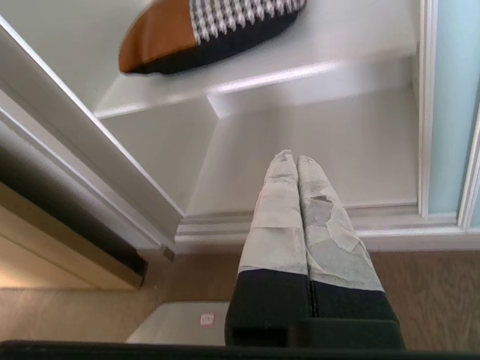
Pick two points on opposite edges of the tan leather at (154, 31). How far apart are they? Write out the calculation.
True size ≈ 15.6 cm
Edges: (121, 45), (190, 18)
Size in pixels = √((190 − 121)² + (45 − 18)²) = 74 px
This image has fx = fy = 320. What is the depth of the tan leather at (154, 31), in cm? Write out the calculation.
Distance = focal length × true size / size in pixels = 320 × 15.6 / 74 = 67.5 cm
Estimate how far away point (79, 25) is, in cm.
73.5
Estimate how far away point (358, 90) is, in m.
1.101
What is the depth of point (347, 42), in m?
0.566
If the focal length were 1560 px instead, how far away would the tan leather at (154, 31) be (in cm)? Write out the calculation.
Distance = focal length × true size / size in pixels = 1560 × 15.6 / 74 = 328.9 cm
